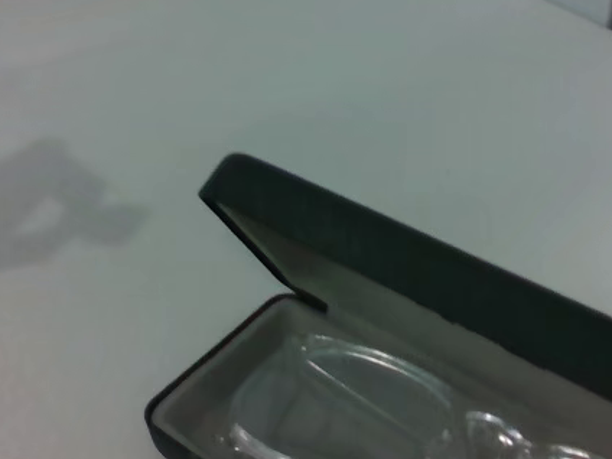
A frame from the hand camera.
Which object lies further away from the lens, the point at column 569, row 231 or the point at column 305, row 212?
The farther one is the point at column 569, row 231.
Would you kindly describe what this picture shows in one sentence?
An open dark case with a pale lining holds what look like clear glasses, resting on a light surface with a shadow to the left.
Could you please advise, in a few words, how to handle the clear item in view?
Gently, avoiding scratches or hard squeezing.
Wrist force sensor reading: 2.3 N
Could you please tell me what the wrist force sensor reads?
The wrist force sensor reads 2.3 N.
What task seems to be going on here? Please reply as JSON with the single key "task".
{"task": "possibly placing glasses into a case or taking them out"}
